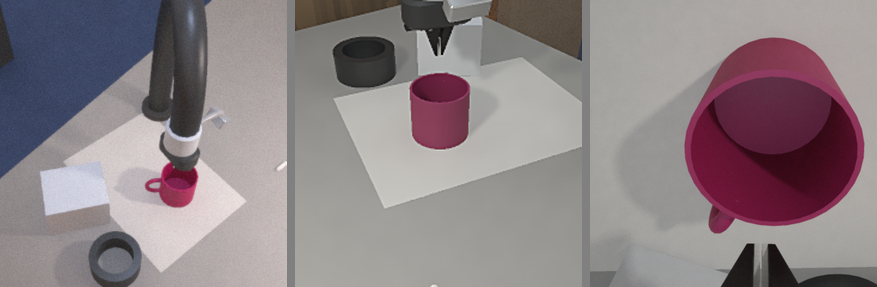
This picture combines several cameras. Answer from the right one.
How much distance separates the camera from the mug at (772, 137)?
8.8 in

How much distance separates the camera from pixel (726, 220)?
7.1 in

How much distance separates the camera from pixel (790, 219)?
6.6 in

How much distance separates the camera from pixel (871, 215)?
9.9 in

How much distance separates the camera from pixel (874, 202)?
9.7 in

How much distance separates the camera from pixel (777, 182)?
7.8 in

